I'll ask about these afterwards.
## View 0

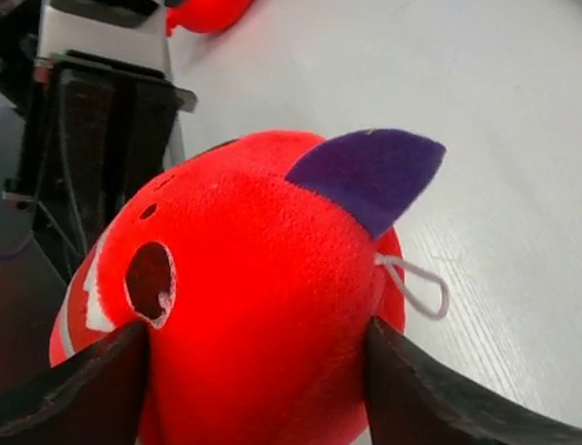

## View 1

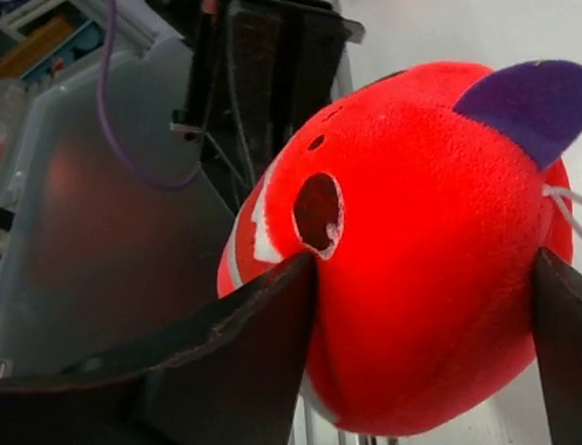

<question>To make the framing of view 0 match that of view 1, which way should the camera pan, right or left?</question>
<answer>left</answer>
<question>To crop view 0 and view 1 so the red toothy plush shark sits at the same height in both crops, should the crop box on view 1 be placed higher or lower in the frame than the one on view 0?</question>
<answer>higher</answer>
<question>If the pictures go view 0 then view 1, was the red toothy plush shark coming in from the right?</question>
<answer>no</answer>
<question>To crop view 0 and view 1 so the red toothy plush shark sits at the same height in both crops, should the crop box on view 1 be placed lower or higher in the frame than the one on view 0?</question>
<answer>higher</answer>
